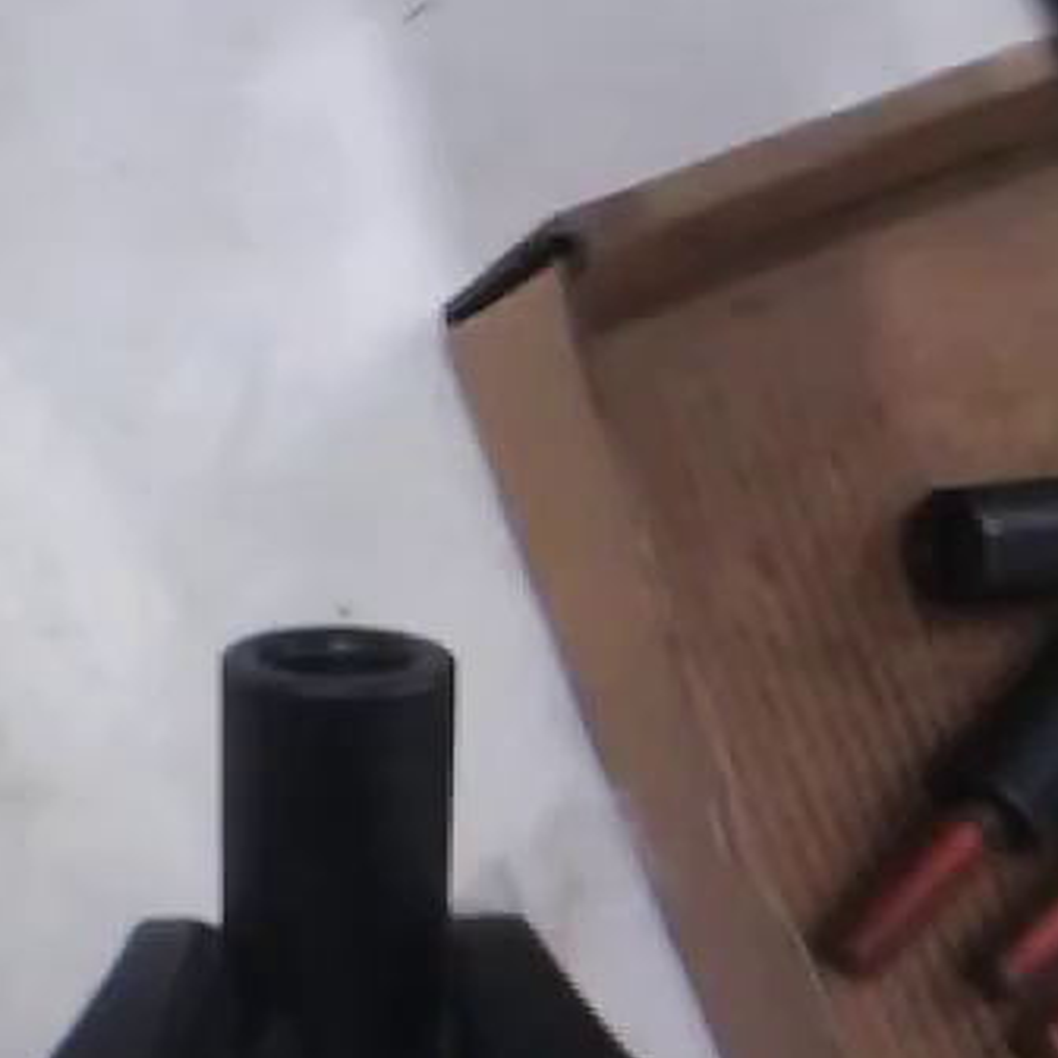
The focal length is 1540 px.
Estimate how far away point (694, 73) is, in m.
0.23
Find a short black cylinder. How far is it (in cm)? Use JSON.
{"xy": [338, 716], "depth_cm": 10.7}
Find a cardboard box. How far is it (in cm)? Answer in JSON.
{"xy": [738, 357], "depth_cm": 22.7}
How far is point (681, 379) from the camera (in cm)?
22.5
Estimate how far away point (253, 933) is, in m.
0.11
